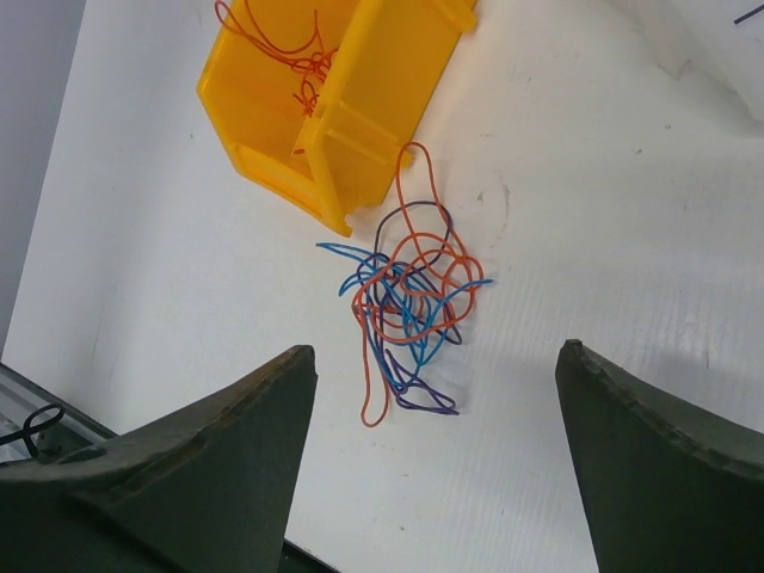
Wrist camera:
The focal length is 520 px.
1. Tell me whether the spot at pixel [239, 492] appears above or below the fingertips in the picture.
below
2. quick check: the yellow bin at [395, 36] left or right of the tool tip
left
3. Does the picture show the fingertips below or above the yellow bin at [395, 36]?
below
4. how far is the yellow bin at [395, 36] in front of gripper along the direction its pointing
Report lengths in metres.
0.193
